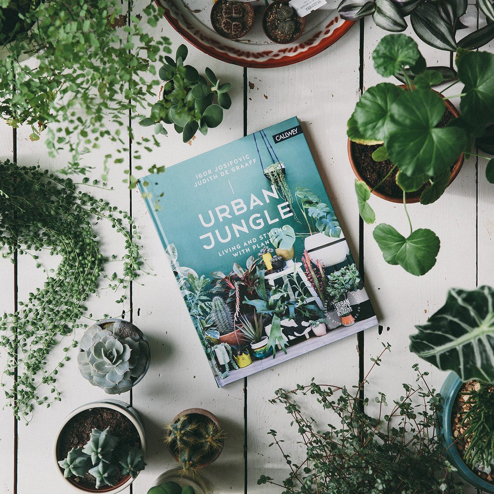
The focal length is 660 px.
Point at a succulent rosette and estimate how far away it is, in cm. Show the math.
Pixel: (113, 355)
Edges: (113, 320), (113, 393)
Apparent size = 393 - 320 = 73 px
Physical size ≈ 8.1 cm
Distance = focal length × physical size / apparent size = 660 × 8.1 / 73 = 73.2 cm
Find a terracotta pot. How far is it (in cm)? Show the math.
Pixel: (408, 198)
Edges: (367, 185), (459, 113)
Apparent size = √((459 - 367)² + (185 - 113)²) = 117 px
Physical size ≈ 12.9 cm
Distance = focal length × physical size / apparent size = 660 × 12.9 / 117 = 72.8 cm
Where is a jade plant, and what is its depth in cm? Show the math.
Pixel: (187, 99)
Edges: (175, 131), (206, 68)
Apparent size = √((206 - 175)² + (131 - 68)²) = 70 px
Physical size ≈ 7.8 cm
Distance = focal length × physical size / apparent size = 660 × 7.8 / 70 = 73.5 cm
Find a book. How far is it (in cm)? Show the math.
Pixel: (257, 251)
Edges: (217, 148), (297, 354)
Apparent size = √((297 - 217)² + (354 - 148)²) = 221 px
Physical size ≈ 25.9 cm
Distance = focal length × physical size / apparent size = 660 × 25.9 / 221 = 77.3 cm
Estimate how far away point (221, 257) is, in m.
0.782
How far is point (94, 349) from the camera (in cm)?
72.3
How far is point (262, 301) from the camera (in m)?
0.782
